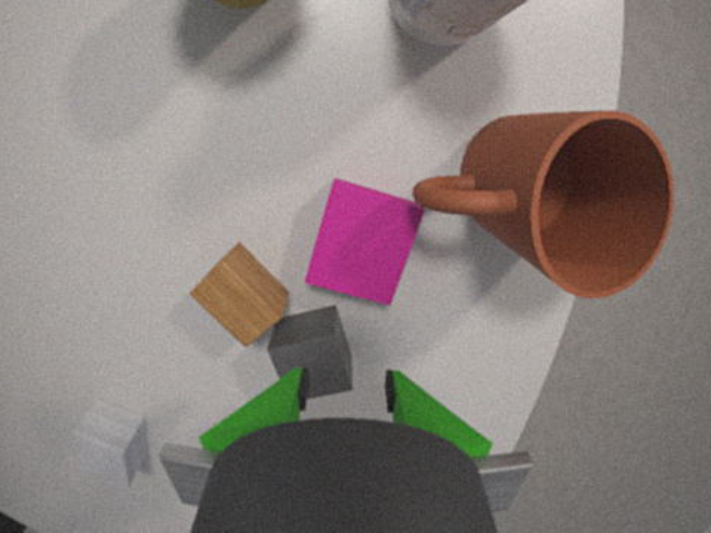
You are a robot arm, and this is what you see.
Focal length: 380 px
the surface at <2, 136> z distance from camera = 0.188 m
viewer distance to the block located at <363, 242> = 0.199 m
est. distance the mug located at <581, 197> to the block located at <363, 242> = 0.135 m
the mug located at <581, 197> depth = 0.198 m
